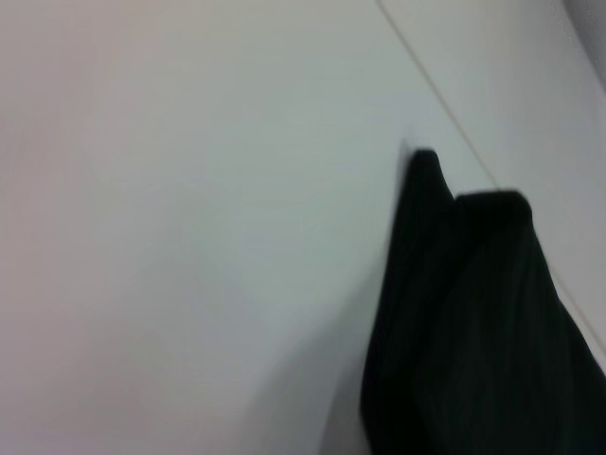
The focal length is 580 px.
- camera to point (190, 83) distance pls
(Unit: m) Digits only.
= 0.198
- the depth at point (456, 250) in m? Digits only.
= 0.329
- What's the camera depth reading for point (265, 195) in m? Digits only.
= 0.212
